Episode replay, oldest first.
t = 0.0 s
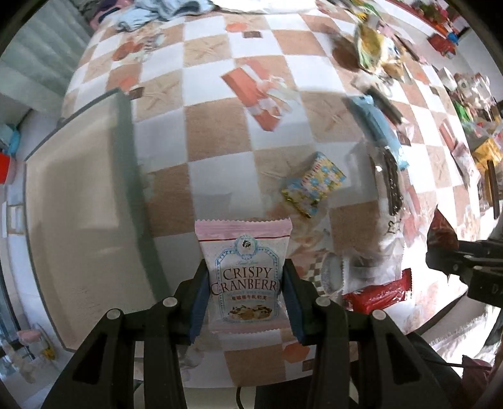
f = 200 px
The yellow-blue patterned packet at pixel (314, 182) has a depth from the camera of seventeen centimetres.
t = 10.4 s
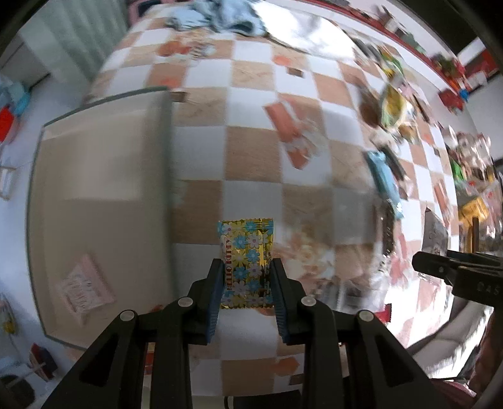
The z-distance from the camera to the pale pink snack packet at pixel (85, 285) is fifteen centimetres.
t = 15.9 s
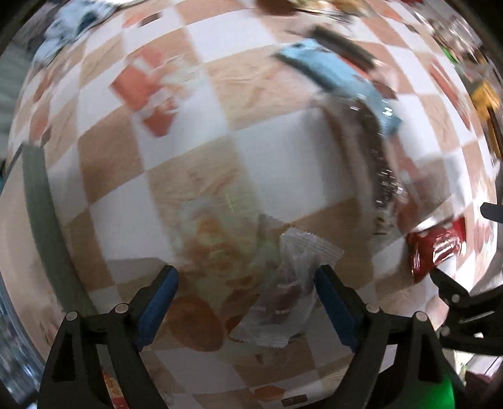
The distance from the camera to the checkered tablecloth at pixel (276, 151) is twelve centimetres.
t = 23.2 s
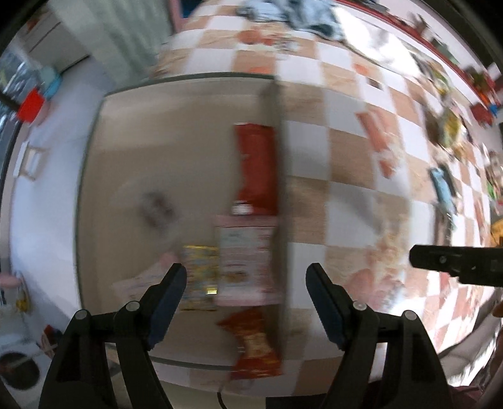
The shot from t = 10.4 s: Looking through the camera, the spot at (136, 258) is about seventeen centimetres away.
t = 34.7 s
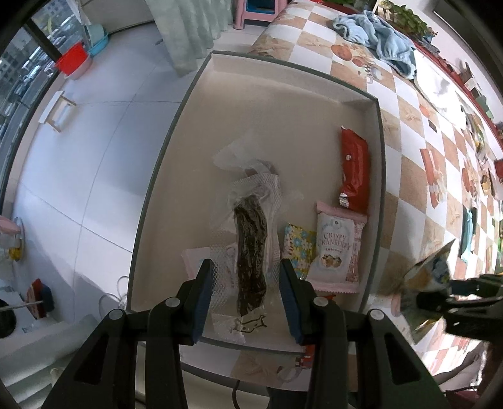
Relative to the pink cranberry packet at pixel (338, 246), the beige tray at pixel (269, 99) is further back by four centimetres.
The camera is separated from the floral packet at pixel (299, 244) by seventeen centimetres.
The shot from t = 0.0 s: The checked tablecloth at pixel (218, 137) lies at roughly seventeen centimetres from the camera.
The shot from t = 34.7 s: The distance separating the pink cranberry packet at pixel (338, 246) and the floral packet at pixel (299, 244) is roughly four centimetres.
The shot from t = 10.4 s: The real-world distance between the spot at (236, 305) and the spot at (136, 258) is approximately twelve centimetres.
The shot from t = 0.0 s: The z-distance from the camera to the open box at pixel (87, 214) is sixteen centimetres.
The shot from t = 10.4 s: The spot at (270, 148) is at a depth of twenty-two centimetres.
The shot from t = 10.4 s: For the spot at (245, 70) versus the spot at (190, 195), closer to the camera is the spot at (190, 195).
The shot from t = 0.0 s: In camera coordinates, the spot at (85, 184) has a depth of sixteen centimetres.
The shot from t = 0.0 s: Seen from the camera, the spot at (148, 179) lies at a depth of seventeen centimetres.
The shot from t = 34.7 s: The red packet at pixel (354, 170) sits eighteen centimetres from the camera.
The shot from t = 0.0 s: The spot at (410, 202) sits seventeen centimetres from the camera.
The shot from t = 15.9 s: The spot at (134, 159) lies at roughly twelve centimetres from the camera.
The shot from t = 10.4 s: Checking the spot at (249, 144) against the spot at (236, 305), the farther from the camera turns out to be the spot at (249, 144).
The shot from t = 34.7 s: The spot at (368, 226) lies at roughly seventeen centimetres from the camera.
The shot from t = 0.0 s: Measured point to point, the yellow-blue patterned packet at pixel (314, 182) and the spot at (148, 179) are fifteen centimetres apart.
